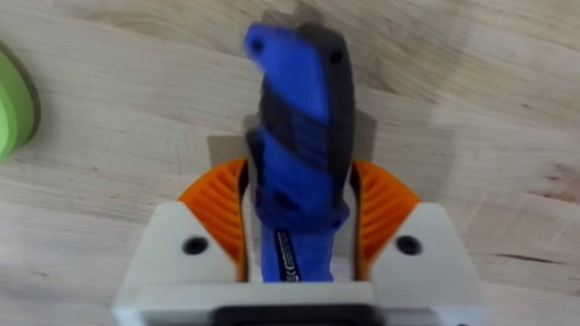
As seen in the photo, which lies farther from the camera: point (501, 244) or point (13, 124)? Return JSON.
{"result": "point (501, 244)"}

Which is further into the scene, point (236, 19) or point (44, 180)? Return JSON.
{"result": "point (44, 180)"}

how far away is point (221, 186) from the camera in this shot
Use millimetres. Return JSON.
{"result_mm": 150}

What's the camera's distance to point (561, 249)? Use millimetres. Return JSON.
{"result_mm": 257}

